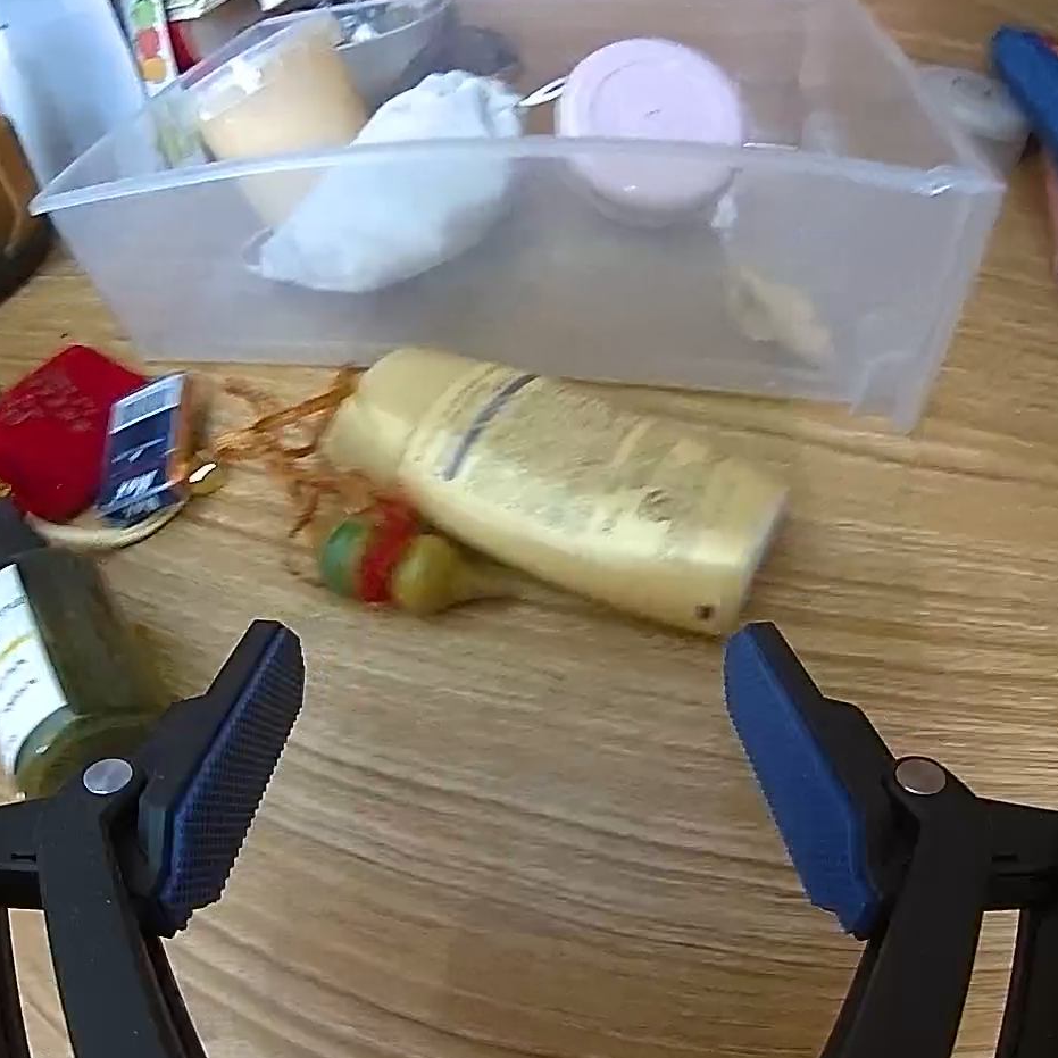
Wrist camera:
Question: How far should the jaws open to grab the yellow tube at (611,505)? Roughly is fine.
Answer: Probably around 4 cm.

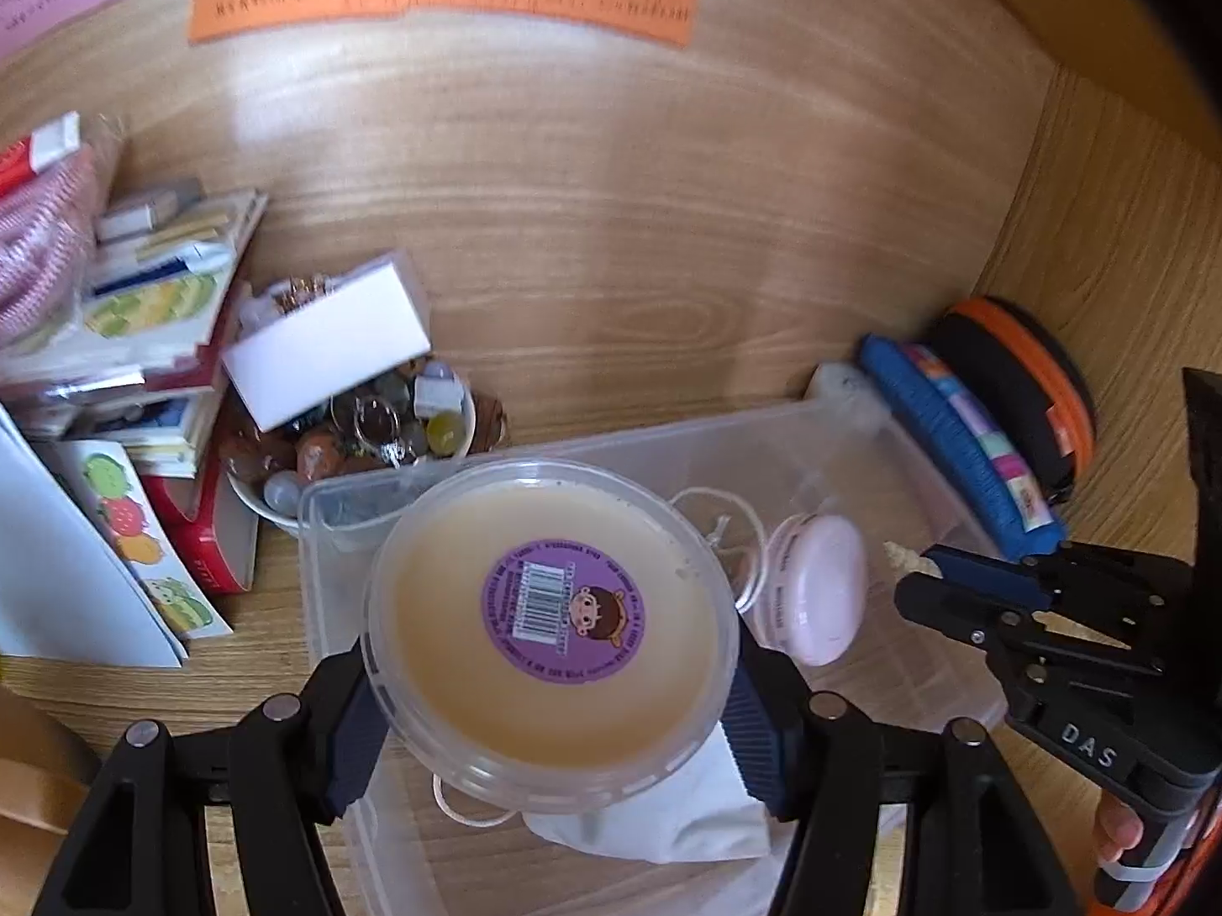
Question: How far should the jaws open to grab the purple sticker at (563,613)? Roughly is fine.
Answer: Probably around 3 cm.

